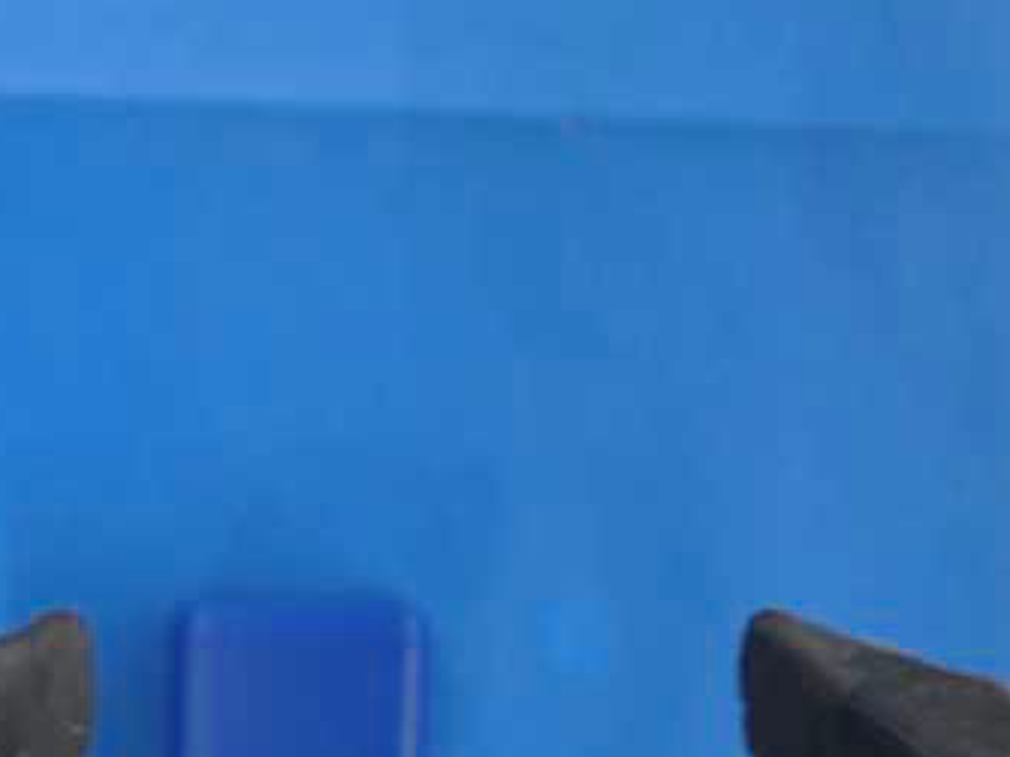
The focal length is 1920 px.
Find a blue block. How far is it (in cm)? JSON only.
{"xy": [299, 737], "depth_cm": 28.9}
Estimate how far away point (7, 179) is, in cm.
31.8
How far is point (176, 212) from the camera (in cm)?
31.9
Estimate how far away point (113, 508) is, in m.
0.322
